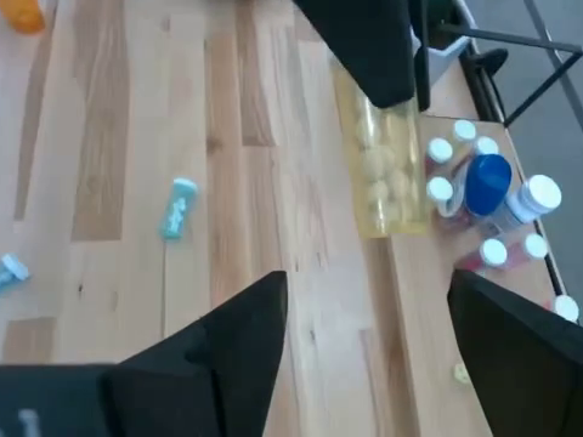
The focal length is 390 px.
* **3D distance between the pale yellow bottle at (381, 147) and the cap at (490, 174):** 12in
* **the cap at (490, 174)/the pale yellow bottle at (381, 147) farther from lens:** The cap
